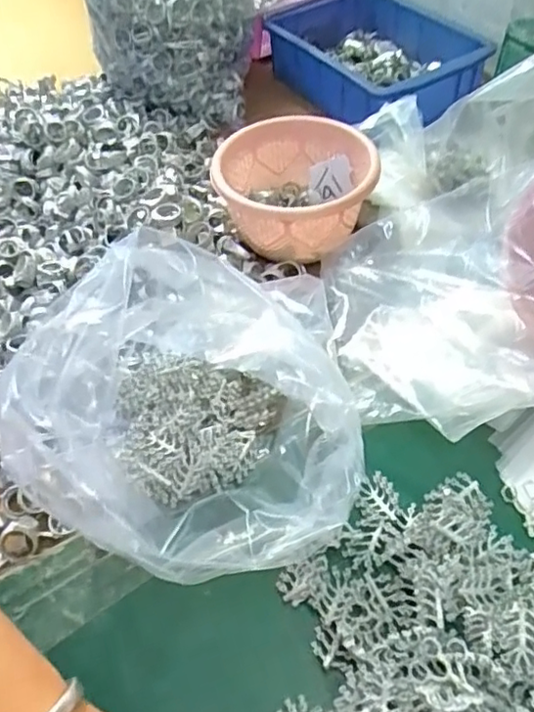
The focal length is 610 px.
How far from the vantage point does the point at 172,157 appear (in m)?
0.647

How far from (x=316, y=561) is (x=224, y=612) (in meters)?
0.064

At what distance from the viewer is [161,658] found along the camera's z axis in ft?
1.205

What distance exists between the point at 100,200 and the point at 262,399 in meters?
0.265

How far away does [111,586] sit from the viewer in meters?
0.388

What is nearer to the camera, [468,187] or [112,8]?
[468,187]

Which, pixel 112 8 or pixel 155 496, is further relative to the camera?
pixel 112 8

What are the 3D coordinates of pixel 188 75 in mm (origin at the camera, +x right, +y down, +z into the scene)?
(-91, -324, 704)

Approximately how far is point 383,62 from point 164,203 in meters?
0.399

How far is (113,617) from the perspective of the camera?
1.244ft

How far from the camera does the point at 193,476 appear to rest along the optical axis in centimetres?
40.4

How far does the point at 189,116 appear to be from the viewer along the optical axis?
28.83 inches

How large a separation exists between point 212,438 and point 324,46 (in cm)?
59.1

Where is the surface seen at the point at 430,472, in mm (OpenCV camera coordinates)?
(115, 82, 433)

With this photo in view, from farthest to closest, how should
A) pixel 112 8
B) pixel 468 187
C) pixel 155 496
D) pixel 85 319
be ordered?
pixel 112 8
pixel 468 187
pixel 155 496
pixel 85 319

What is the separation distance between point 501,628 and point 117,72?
2.308 ft

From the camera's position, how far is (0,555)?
41.9 cm

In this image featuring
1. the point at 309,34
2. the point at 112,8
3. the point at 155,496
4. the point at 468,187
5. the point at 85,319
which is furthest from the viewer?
the point at 309,34

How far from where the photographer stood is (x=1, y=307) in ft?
1.762

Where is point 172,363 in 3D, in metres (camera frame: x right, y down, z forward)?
(-0.070, 0.005, 0.453)

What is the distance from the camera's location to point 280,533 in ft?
1.223

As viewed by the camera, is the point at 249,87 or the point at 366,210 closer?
the point at 366,210

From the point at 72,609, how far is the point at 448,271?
0.359 m
